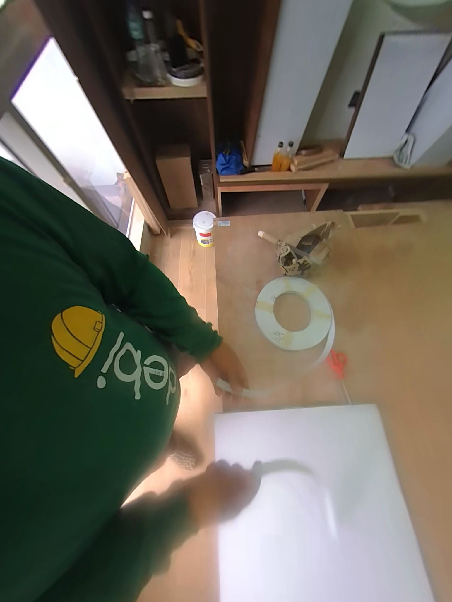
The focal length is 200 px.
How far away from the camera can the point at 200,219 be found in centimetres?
140.5

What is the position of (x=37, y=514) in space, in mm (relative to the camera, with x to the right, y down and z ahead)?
(-192, 217, 199)

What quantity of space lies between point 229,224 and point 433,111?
1342 mm

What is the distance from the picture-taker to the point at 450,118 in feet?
3.32

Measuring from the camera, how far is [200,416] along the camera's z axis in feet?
3.64

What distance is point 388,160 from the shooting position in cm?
124.4

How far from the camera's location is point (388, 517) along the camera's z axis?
0.48m

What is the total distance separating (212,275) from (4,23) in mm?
1198

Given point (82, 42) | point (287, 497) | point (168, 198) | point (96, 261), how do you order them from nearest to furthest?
point (96, 261)
point (287, 497)
point (82, 42)
point (168, 198)

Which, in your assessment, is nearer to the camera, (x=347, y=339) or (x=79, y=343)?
(x=79, y=343)

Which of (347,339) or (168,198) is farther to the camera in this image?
(168,198)

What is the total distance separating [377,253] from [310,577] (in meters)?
1.04

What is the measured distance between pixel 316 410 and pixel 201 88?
1462 millimetres

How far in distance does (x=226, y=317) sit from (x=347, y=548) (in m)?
0.67

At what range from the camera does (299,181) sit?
4.149 feet

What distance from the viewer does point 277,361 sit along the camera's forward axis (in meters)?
0.69

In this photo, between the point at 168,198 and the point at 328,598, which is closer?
the point at 328,598

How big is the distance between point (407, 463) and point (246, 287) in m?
0.72

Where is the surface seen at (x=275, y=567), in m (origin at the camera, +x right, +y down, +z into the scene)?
(0.125, 0.677, 0.498)

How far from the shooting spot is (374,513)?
499 millimetres

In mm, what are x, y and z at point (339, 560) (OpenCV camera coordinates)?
(271, 623, 471)

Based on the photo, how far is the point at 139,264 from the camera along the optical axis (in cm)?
36.7

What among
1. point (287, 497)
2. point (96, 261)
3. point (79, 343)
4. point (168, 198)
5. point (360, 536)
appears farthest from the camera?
point (168, 198)
